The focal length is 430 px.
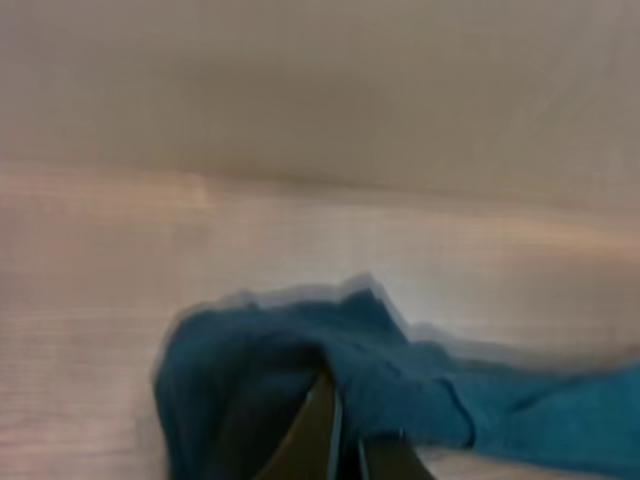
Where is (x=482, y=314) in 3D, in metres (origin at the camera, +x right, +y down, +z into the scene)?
(0.176, 0.080, 0.459)

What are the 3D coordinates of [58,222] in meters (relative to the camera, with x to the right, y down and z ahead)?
(-0.265, -0.018, 0.457)

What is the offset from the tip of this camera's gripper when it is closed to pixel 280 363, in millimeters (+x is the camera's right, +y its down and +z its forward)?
(-41, 79, 305)

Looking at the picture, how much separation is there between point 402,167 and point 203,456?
1.096 ft

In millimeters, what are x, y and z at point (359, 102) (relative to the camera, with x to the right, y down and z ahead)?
(36, -125, 390)

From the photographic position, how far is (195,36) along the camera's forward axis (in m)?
0.340

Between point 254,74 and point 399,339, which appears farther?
point 399,339

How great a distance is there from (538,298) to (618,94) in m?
0.226

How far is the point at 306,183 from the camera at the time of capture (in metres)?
0.493

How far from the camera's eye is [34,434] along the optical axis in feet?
1.193

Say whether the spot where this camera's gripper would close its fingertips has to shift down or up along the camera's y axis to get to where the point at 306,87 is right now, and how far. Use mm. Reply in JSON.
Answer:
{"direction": "up", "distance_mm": 166}

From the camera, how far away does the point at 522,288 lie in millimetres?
481

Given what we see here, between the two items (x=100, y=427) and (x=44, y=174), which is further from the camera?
(x=44, y=174)

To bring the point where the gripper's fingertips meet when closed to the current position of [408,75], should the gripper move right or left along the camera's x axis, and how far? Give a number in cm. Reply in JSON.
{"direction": "right", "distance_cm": 7.0}

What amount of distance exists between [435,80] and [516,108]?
0.088 m

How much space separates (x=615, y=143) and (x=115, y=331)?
0.526 meters

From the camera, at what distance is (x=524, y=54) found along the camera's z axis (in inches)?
13.45

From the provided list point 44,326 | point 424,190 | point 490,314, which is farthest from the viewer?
point 424,190

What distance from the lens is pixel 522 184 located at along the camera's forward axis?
0.486 m

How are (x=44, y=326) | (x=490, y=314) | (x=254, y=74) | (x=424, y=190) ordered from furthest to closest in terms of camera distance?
(x=424, y=190)
(x=490, y=314)
(x=44, y=326)
(x=254, y=74)

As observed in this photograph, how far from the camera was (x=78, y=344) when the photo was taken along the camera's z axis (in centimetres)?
40.1

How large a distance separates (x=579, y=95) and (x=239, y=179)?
350mm

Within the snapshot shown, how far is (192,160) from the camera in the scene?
46.3cm

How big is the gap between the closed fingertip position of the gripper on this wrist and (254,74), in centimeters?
32.8

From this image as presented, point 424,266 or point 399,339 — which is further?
point 424,266

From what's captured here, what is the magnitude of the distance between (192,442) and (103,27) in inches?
13.25

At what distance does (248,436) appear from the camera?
1.213ft
